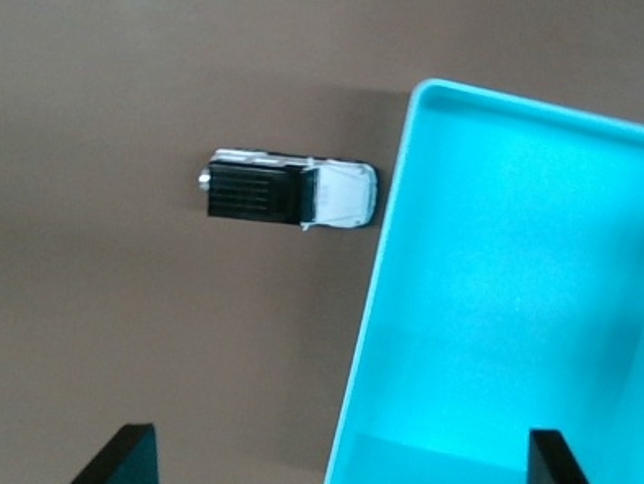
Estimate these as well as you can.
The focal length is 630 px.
**Question:** The white jeep toy at (288, 192) and the turquoise bin at (402, 242): distance (metres)? Round it. Number only.
**Answer:** 0.09

**Question:** The point at (458, 334) and the point at (185, 221): distance (metres)? Round it. Number only.
**Answer:** 0.21

**Question:** The point at (603, 290) and the point at (74, 460): distance (metres)? Round it. Number only.
**Answer:** 0.41

**Question:** The point at (229, 69) and the point at (448, 115): distance (metres)? Round it. Number only.
**Answer:** 0.15

**Question:** Is it the point at (74, 460) or the white jeep toy at (288, 192) that's farther from the camera?
**Answer:** point at (74, 460)

**Question:** Depth estimate for the turquoise bin at (402, 242), please. Measure in metres. Round it. Number only.
**Answer:** 0.43

**Question:** The point at (229, 69) is how far from the camera (metres)? Round it. Number only.
**Answer:** 0.42

**Question:** Find the distance between the point at (185, 221) and the camera. Measure in metres. Round it. Number only.
**Answer:** 0.46

